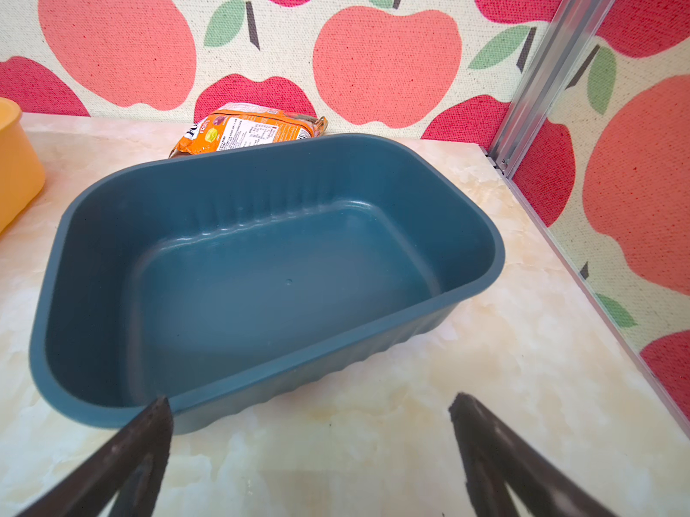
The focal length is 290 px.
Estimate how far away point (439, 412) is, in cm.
16.9
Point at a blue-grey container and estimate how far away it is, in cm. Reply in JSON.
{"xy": [275, 268], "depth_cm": 22.6}
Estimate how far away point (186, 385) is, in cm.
16.5
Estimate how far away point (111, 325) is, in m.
0.173
